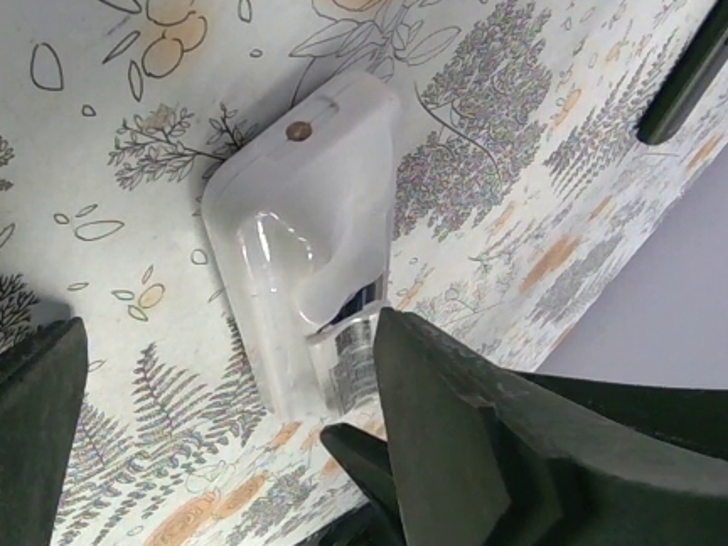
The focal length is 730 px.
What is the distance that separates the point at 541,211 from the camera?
38.2 centimetres

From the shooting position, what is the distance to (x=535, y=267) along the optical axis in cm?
46.4

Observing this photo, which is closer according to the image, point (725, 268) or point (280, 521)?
point (280, 521)

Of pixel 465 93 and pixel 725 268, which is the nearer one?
pixel 465 93

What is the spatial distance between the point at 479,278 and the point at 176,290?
0.236 metres

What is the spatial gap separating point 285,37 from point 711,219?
75.6 cm

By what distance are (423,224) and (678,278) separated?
625mm

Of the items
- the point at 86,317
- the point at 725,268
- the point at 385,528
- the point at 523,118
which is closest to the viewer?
the point at 86,317

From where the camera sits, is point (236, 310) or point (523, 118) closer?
point (236, 310)

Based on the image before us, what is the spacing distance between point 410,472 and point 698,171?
0.699 m

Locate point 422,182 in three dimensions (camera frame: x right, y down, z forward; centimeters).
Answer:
(1.7, -2.9, 23.5)

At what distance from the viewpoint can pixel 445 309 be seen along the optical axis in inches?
14.55

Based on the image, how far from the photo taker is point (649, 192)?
1.990 feet

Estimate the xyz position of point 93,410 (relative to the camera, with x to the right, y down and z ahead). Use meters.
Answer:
(-0.066, 0.034, 0.171)

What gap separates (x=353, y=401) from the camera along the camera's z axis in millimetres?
231

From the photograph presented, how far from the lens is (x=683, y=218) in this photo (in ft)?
2.651

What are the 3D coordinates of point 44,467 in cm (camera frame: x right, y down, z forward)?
(-5.5, 3.4, 11.9)

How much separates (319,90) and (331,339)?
2.73 inches

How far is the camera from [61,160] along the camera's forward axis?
111 mm

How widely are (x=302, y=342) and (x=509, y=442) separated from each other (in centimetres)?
10.6

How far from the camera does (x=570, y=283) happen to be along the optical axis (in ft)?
2.016

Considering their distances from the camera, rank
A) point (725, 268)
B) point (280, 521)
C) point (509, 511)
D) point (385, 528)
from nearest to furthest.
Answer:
point (509, 511) < point (280, 521) < point (385, 528) < point (725, 268)

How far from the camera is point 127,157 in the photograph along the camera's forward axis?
0.123 metres
